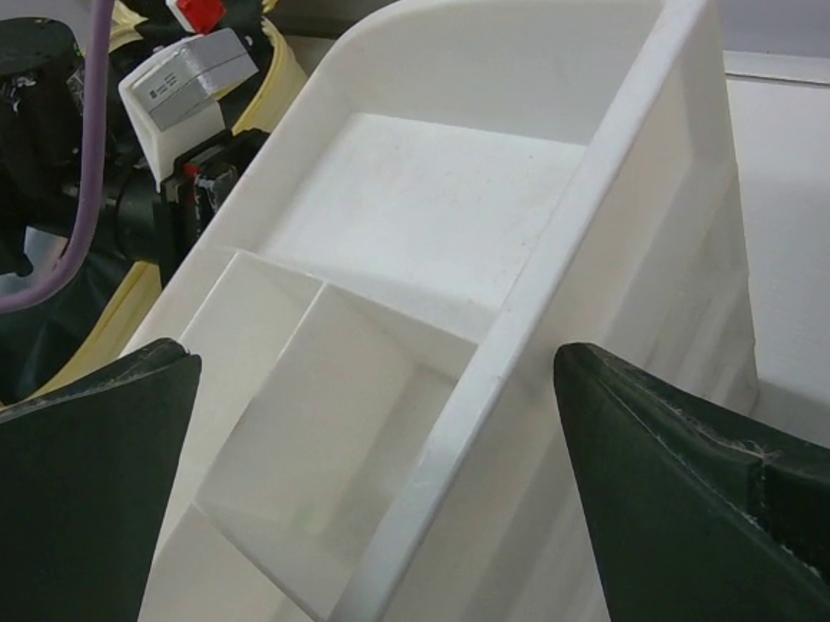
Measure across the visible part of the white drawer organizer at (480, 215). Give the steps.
Physical span ≈ 24.0 cm
Opposite edges: (151, 315), (745, 290)
Apparent span = √((745 − 151)² + (315 − 290)²) = 595 px
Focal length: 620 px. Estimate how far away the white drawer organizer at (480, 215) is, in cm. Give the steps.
Distance from the camera = focal length × physical span ÷ apparent span = 620 × 24.0 ÷ 595 = 25.0 cm
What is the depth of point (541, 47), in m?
0.204
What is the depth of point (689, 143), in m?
0.174
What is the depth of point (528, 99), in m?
0.222
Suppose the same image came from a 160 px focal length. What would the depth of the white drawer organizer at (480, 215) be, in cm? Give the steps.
Distance from the camera = focal length × physical span ÷ apparent span = 160 × 24.0 ÷ 595 = 6.5 cm
